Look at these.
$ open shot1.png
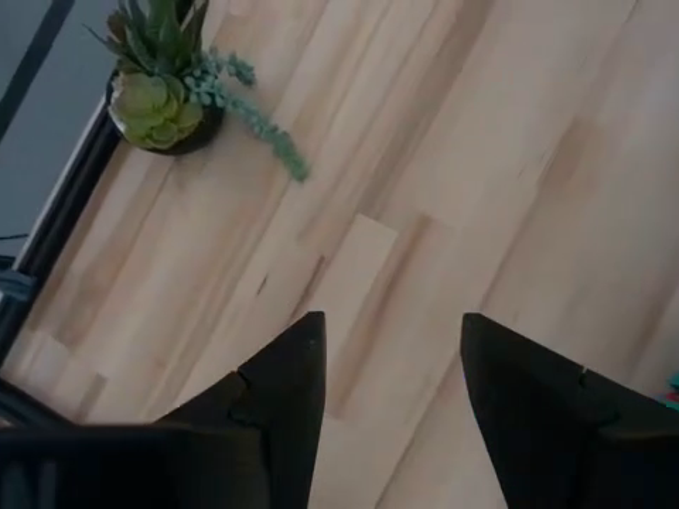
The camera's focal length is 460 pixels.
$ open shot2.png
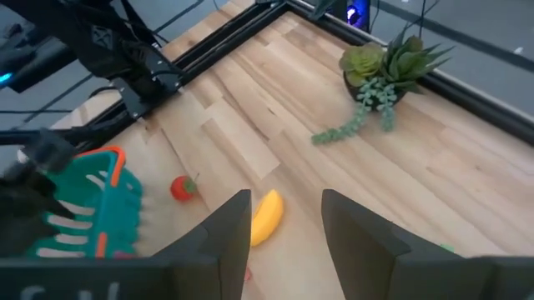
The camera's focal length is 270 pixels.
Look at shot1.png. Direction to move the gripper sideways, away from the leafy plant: right.
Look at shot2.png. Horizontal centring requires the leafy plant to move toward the left.
